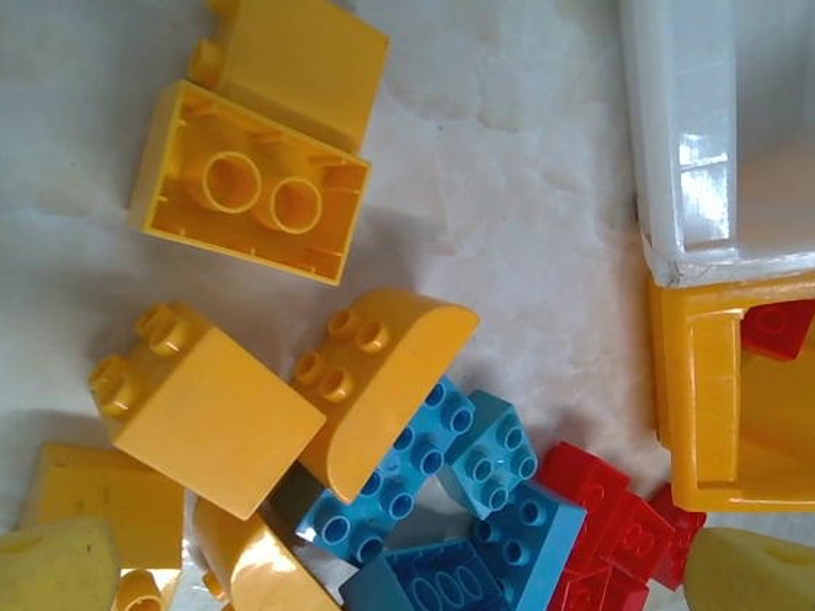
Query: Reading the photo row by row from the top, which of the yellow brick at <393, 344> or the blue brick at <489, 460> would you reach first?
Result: The yellow brick
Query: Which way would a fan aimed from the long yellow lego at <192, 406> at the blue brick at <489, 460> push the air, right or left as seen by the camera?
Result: Right
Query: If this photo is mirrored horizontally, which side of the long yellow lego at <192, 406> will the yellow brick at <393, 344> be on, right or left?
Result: Left
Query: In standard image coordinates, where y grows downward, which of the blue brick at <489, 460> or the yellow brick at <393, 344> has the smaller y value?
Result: The yellow brick
